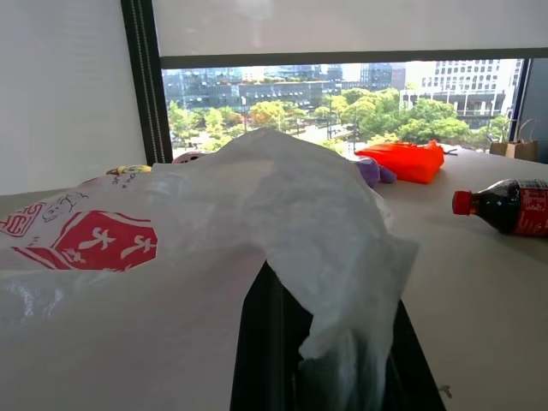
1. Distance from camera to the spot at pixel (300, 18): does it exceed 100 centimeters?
Nope.
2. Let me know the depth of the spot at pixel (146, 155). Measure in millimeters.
Maybe 751 millimeters.
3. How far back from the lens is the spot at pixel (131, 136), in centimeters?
Around 73.2 centimeters.
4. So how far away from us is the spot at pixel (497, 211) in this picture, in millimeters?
The camera is 375 millimeters from the spot at pixel (497, 211).
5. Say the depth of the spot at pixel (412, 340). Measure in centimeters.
Depth: 6.4 centimeters.
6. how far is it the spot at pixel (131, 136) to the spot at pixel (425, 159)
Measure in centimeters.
60.1 centimeters or so.
